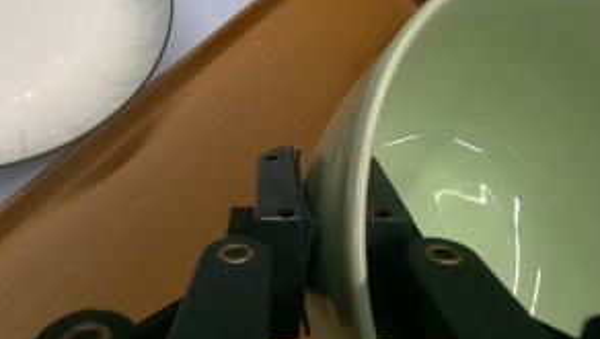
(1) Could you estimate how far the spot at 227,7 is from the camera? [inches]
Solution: approx. 10.2 in
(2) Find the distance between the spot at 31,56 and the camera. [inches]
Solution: approx. 8.1 in
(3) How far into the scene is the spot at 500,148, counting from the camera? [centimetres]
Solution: approx. 16.9 cm
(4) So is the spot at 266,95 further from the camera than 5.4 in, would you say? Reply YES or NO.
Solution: YES
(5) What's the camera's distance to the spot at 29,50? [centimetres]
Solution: approx. 20.6 cm
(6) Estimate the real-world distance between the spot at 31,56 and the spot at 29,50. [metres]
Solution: approx. 0.004 m
